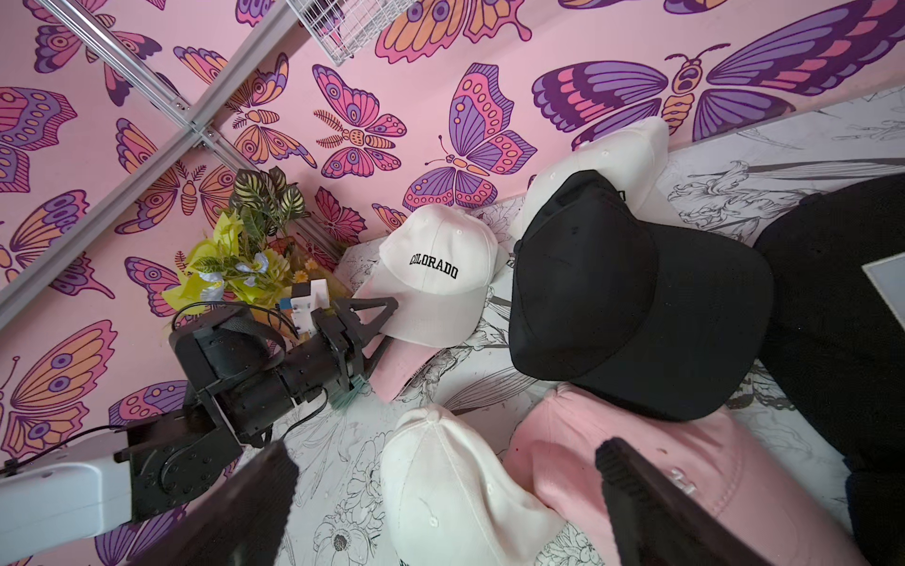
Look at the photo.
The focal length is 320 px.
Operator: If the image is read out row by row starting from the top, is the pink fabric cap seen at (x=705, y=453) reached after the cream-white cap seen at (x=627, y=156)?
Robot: yes
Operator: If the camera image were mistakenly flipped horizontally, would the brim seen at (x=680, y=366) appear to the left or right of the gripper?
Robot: left
